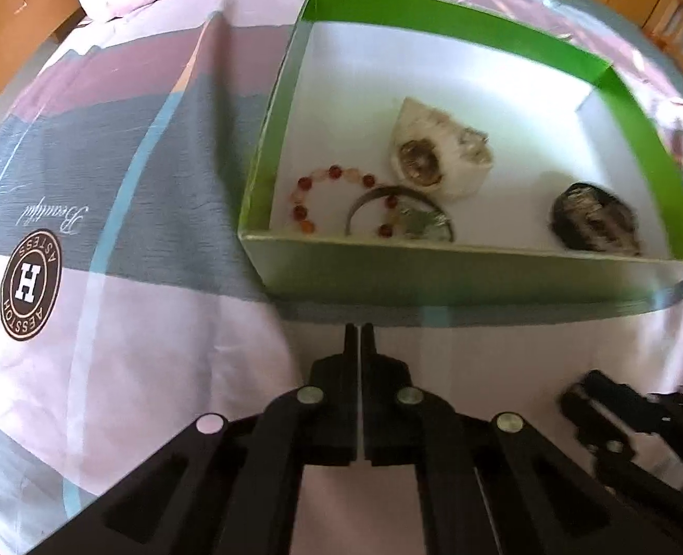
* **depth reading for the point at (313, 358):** 0.15 meters
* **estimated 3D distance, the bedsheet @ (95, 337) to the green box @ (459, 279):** 0.19 meters
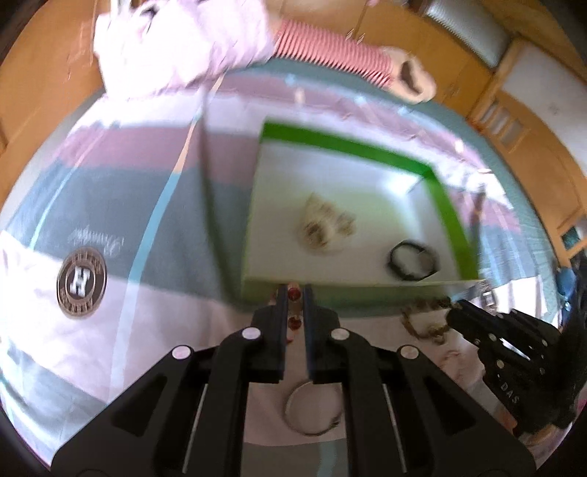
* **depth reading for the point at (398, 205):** 0.34 meters
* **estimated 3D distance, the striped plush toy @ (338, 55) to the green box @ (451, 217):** 0.84 meters
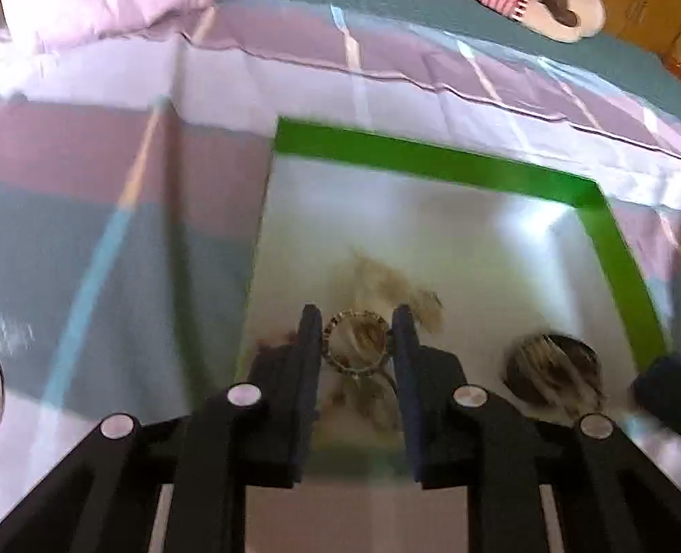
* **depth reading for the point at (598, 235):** 0.31 meters
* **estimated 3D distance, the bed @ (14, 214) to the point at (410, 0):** 0.76 meters
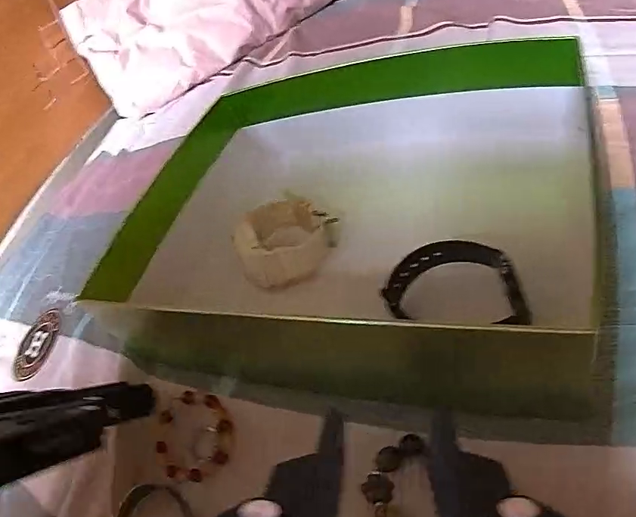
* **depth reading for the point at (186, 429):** 0.25 meters
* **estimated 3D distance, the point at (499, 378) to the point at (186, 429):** 0.18 meters
